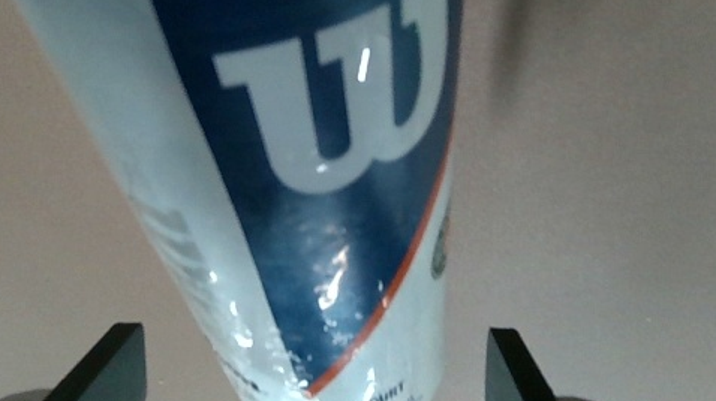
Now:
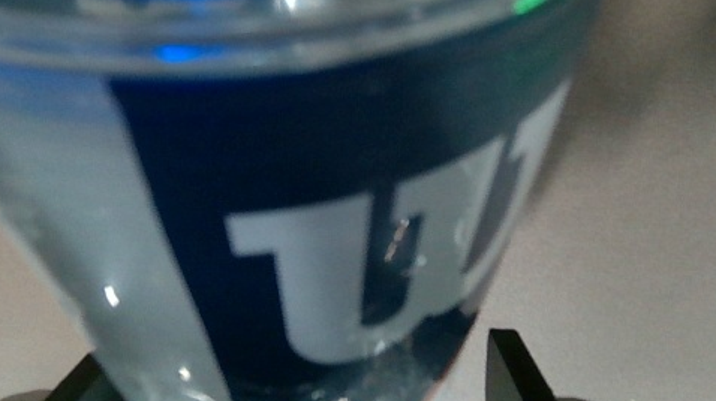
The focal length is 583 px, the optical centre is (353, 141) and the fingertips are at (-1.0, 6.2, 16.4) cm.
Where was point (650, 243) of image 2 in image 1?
[632, 139]
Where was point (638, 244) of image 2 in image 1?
[621, 141]
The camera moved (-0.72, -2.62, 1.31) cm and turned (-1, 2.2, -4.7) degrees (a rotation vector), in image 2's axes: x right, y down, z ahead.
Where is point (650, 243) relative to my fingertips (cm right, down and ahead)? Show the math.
In image 1: (632, 139)
Lens distortion: small
Without the rotation = (632, 139) rotated by (1, -2.2, 4.7) degrees = (605, 151)
Parallax in y = 151 - 243 = -92 px
Pixels from centre = 151 - 141 = 10 px
Depth = (focal length * move down - pixels from centre * move ahead) / parallax = (583 * (-2.62) - 10 * 1.31) / (-92) = (-1527.46 - 13.1) / (-92) = -1540.56 / (-92) = 16.7 cm
Right of the camera = (x - centre x) * depth / focal length = (650 - 353) * 16.7 / 583 = 8.5 cm
Down from the camera = (y - centre y) * depth / focal length = (243 - 141) * 16.7 / 583 = 2.9 cm
Offset = (right, down, depth) - fingertips = (8.5, 2.9, 16.7) - (-1.0, 6.2, 16.4) = (9.5, -3.3, 0.3) cm
Would closing now pinch that exact spot? no
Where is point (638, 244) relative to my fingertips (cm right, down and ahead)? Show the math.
In image 1: (621, 141)
Lens distortion: small
Without the rotation = (621, 141) rotated by (1, -2.2, 4.7) degrees = (594, 152)
Parallax in y = 152 - 244 = -92 px
Pixels from centre = 152 - 141 = 11 px
Depth = (focal length * move down - pixels from centre * move ahead) / parallax = (583 * (-2.62) - 11 * 1.31) / (-92) = (-1527.46 - 14.41) / (-92) = -1541.87 / (-92) = 16.8 cm
Right of the camera = (x - centre x) * depth / focal length = (638 - 353) * 16.8 / 583 = 8.2 cm
Down from the camera = (y - centre y) * depth / focal length = (244 - 141) * 16.8 / 583 = 3.0 cm
Offset = (right, down, depth) - fingertips = (8.2, 3.0, 16.8) - (-1.0, 6.2, 16.4) = (9.2, -3.2, 0.4) cm
Would closing now pinch that exact spot? no
